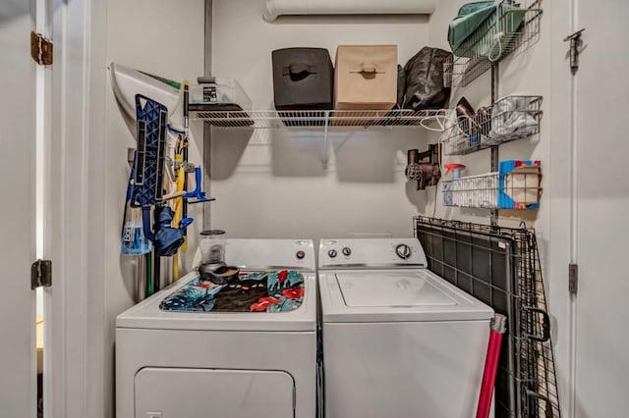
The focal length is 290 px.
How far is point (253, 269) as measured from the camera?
182 centimetres

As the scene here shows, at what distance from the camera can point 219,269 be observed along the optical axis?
5.49 feet

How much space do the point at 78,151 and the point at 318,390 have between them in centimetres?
139

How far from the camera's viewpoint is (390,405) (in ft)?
3.71

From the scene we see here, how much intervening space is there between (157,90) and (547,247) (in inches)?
71.2

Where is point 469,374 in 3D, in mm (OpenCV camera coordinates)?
(617, 661, 1146)

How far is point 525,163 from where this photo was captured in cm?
113

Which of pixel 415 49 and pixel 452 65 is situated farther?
pixel 415 49

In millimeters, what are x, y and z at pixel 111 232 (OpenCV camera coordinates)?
(-848, 96, 1199)

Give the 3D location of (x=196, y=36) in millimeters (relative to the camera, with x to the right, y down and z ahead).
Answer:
(-802, -1168, 1945)

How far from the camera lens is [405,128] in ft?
7.14

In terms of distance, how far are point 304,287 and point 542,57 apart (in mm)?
1414

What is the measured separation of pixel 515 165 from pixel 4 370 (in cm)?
194

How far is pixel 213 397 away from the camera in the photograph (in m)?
1.11

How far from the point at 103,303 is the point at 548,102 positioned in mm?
1897

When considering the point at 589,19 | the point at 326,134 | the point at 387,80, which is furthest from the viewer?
the point at 326,134

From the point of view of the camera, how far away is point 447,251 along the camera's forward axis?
165 centimetres

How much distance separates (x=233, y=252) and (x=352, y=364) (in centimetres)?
106

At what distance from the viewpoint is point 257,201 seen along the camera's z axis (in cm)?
220

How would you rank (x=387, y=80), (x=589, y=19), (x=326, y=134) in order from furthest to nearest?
(x=326, y=134) → (x=387, y=80) → (x=589, y=19)

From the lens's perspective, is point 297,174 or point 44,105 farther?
point 297,174

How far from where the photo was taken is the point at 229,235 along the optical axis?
7.25ft

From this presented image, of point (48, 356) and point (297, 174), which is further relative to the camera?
point (297, 174)
